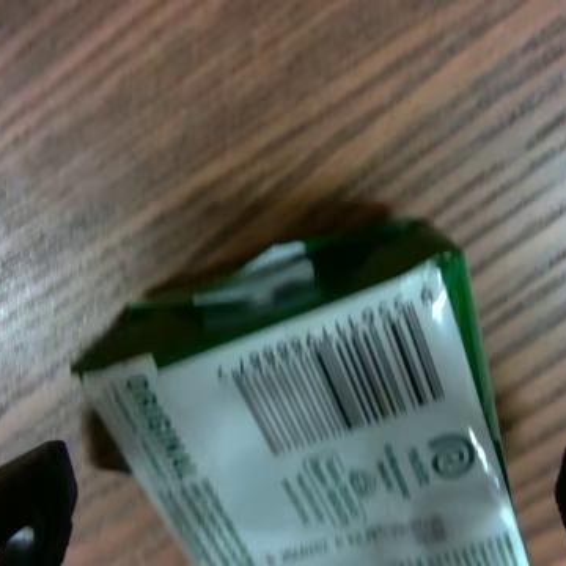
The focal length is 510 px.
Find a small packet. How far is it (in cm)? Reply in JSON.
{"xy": [286, 382], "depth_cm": 6.8}
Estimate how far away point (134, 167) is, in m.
0.083
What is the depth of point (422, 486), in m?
0.074
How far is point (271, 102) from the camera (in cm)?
8.1
